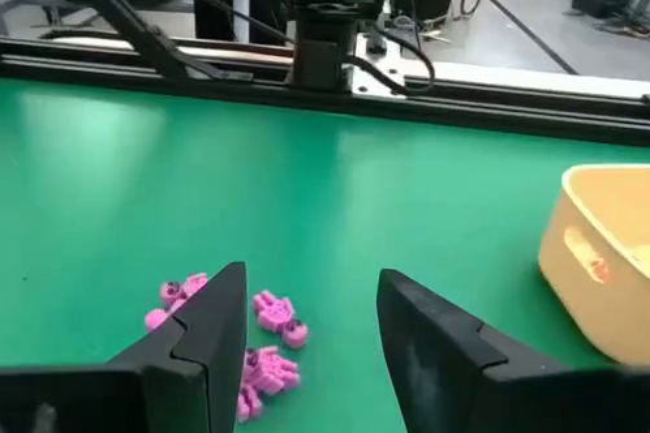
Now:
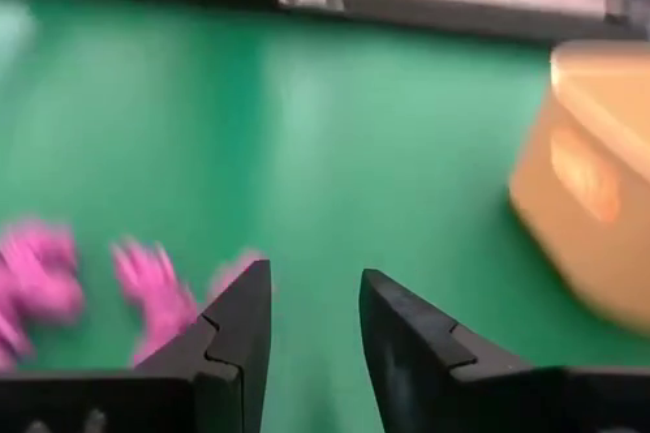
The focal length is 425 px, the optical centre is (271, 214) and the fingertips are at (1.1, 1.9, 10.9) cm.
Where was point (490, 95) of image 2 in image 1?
[529, 177]
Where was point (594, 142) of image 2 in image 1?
[592, 228]
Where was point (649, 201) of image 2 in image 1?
[631, 274]
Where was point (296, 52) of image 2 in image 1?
[367, 139]
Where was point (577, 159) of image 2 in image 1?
[582, 237]
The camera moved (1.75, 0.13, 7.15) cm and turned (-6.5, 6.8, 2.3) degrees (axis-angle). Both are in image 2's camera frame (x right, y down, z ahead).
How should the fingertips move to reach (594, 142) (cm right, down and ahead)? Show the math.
Match in image 1: (592, 228)
Lens distortion: small
With the camera's turn undone = (592, 228) rotated by (6.5, -6.8, -2.3) degrees = (519, 169)
Disparity in x = 519 - 594 = -75 px
Pixels from centre = 519 - 271 = 248 px
Depth = (focal length * move right - pixels from centre * move ahead) / disparity = (425 * 1.75 - 248 * 7.15) / (-75) = (743.75 - 1773.2) / (-75) = -1029.45 / (-75) = 13.7 cm
Right of the camera: about 10.6 cm
Down from the camera: about -2.3 cm
Offset = (right, down, depth) - fingertips = (10.6, -2.3, 13.7) - (1.1, 1.9, 10.9) = (9.5, -4.2, 2.8) cm
Is that point where the fingertips would close? no
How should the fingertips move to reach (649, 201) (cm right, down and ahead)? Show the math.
Match in image 1: (631, 274)
Lens distortion: small
With the camera's turn undone = (631, 274) rotated by (6.5, -6.8, -2.3) degrees = (551, 210)
Disparity in x = 551 - 649 = -98 px
Pixels from centre = 551 - 271 = 280 px
Depth = (focal length * move right - pixels from centre * move ahead) / disparity = (425 * 1.75 - 280 * 7.15) / (-98) = (743.75 - 2002) / (-98) = -1258.25 / (-98) = 12.8 cm
Right of the camera = (x - centre x) * depth / focal length = (649 - 271) * 12.8 / 425 = 11.4 cm
Down from the camera = (y - centre y) * depth / focal length = (201 - 214) * 12.8 / 425 = -0.4 cm
Offset = (right, down, depth) - fingertips = (11.4, -0.4, 12.8) - (1.1, 1.9, 10.9) = (10.3, -2.3, 1.9) cm
Is that point where the fingertips would close? no
